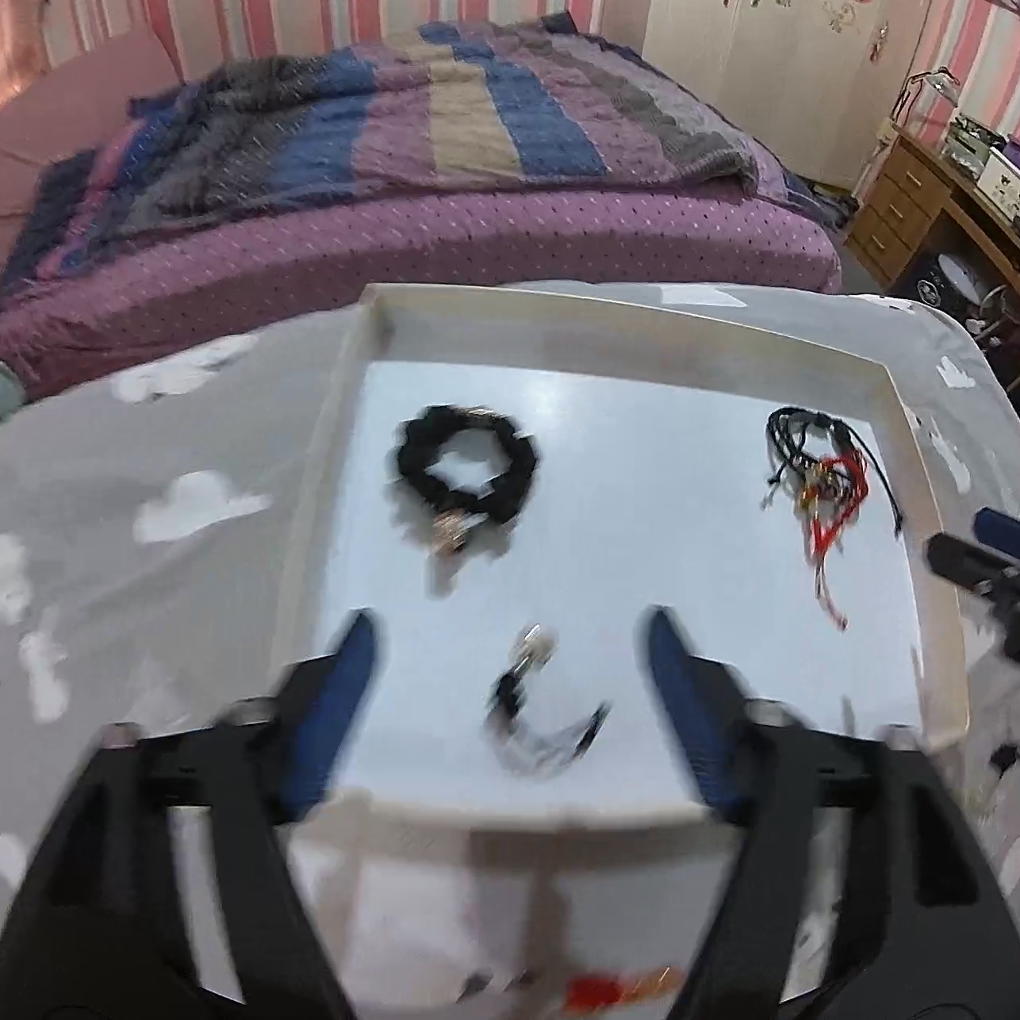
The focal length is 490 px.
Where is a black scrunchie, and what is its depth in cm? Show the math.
Pixel: (501, 499)
Edges: (432, 406), (507, 522)
Apparent span = √((507 - 432)² + (522 - 406)²) = 138 px
Actual span ≈ 6.3 cm
Depth = focal length × actual span / apparent span = 490 × 6.3 / 138 = 22.4 cm
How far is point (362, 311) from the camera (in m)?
0.226
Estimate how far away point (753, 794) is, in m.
0.060
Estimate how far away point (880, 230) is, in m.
1.521
